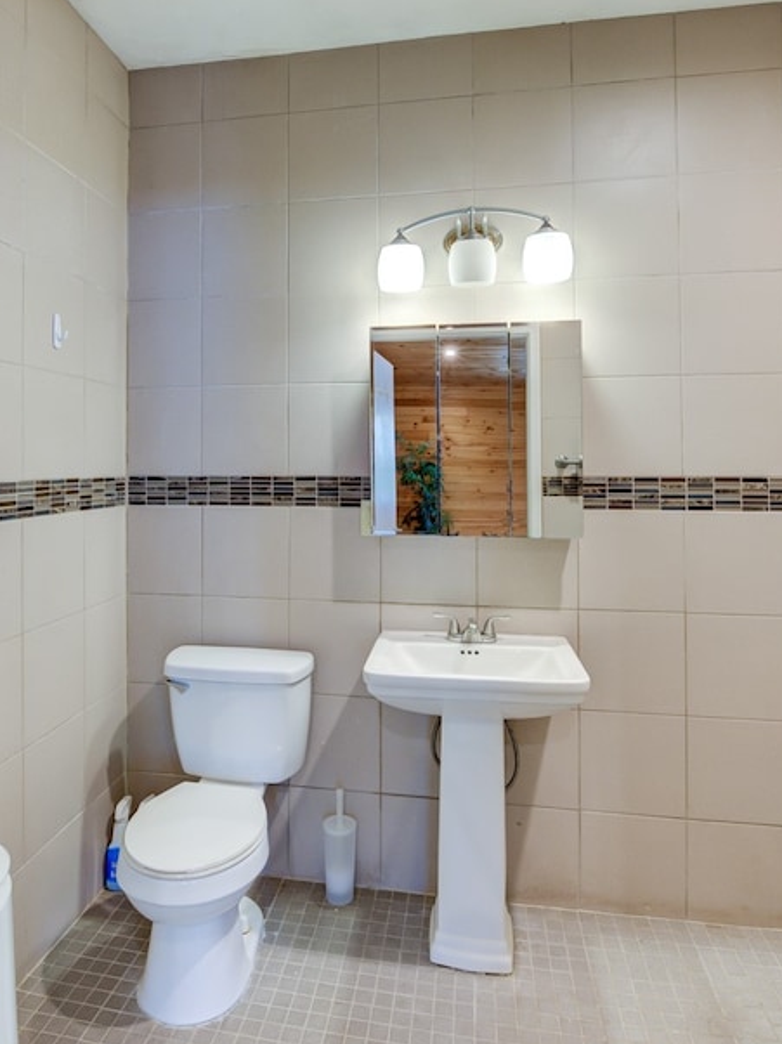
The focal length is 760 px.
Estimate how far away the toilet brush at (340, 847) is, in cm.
215.2
